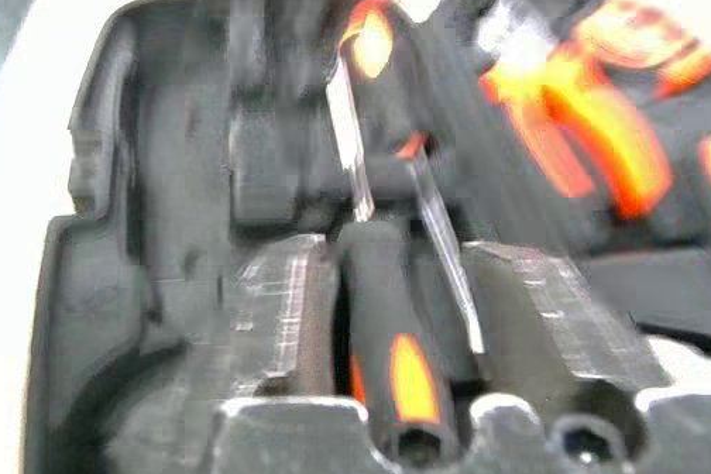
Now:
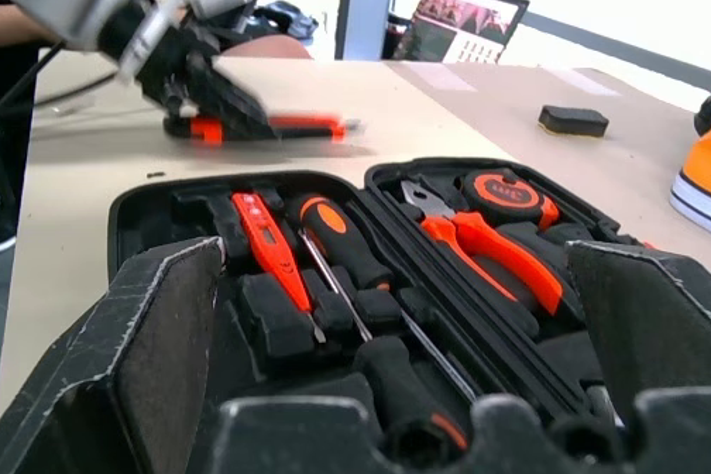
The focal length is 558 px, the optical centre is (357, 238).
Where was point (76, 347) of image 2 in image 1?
on the gripper
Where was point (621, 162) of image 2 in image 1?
out of view
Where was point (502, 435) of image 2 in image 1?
on the gripper
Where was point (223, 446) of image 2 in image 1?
on the gripper
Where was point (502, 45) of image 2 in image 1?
out of view
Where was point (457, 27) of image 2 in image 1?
out of view
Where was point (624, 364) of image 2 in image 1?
on the gripper
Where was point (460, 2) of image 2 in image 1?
out of view
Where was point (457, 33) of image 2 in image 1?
out of view
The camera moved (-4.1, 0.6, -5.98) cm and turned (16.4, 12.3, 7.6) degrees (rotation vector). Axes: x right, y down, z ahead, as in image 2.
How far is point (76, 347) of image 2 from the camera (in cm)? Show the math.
Match in image 1: it moves with the camera, so can't triangulate
Estimated depth ≈ 6.2 cm
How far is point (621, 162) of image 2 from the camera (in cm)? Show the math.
Match in image 1: out of view, so can't triangulate
Estimated depth ≈ 54.4 cm
